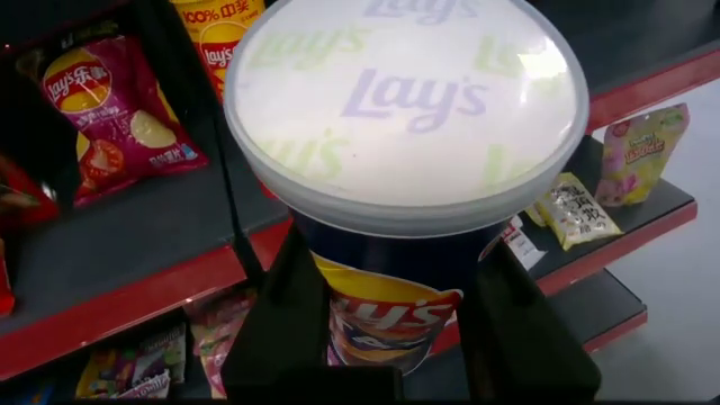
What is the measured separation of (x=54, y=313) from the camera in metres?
0.340

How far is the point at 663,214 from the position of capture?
780 mm

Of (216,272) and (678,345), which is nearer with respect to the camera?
(216,272)

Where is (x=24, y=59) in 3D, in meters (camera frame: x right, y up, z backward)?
(-0.409, 0.186, -0.452)

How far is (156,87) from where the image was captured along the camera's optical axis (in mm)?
480

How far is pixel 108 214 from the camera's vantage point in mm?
442

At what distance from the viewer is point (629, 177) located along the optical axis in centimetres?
76.2

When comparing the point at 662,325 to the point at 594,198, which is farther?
the point at 662,325

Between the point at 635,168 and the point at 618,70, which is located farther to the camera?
the point at 635,168

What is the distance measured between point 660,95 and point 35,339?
729 millimetres

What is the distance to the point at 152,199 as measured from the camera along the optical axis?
444 mm

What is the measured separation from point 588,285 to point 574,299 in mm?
76

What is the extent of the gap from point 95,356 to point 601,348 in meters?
1.265

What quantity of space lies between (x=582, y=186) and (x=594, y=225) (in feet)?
0.394

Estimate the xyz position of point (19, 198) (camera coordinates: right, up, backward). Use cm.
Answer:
(-41.7, 1.4, -45.3)

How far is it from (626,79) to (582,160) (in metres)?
0.514

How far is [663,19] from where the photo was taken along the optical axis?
52.1 cm

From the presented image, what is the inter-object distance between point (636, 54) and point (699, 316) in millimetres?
1014

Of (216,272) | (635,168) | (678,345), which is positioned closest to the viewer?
(216,272)

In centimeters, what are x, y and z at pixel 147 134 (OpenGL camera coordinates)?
(-25.3, 9.1, -44.3)

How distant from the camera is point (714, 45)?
45.0cm

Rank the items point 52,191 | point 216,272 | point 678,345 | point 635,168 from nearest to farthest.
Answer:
point 216,272 < point 52,191 < point 635,168 < point 678,345

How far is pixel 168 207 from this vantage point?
427 mm
